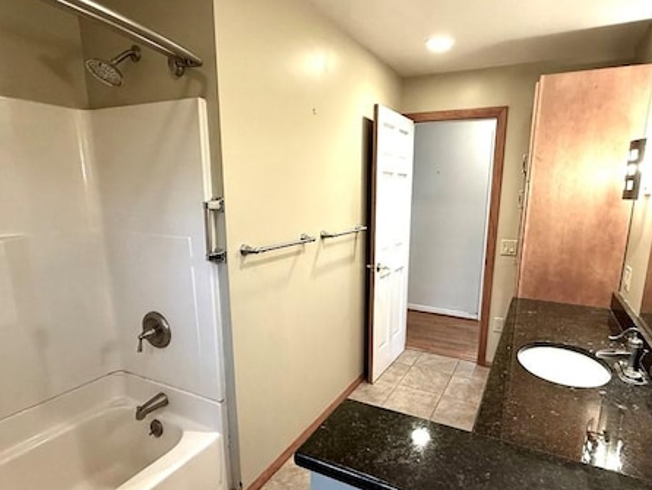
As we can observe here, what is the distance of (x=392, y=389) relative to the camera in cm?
278

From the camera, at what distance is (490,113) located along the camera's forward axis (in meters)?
2.78

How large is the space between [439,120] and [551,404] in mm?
2501

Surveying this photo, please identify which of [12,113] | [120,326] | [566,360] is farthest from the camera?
[120,326]

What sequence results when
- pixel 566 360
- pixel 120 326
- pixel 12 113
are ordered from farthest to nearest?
pixel 120 326, pixel 12 113, pixel 566 360

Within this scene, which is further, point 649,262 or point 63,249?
point 63,249

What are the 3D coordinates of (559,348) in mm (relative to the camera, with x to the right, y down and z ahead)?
(1007, 449, 1453)

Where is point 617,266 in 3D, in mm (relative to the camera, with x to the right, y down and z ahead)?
(1641, 127, 1888)

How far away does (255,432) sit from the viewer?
1.83 metres

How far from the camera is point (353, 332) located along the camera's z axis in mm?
2740

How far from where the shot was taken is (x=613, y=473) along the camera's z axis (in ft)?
1.75

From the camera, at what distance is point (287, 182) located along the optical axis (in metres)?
1.92

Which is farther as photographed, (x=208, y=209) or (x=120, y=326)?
(x=120, y=326)

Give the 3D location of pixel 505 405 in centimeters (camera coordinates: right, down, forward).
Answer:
(55, 49, 103)

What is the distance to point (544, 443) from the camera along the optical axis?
33.9 inches

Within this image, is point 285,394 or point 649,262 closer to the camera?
point 649,262

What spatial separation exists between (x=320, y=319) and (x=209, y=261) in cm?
92

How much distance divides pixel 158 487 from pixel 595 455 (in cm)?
155

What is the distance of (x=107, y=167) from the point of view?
6.22 feet

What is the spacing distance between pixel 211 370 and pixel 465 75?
108 inches

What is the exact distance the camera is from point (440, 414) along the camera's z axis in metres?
2.42

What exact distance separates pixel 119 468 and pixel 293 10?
2443mm

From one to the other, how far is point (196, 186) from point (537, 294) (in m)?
1.96
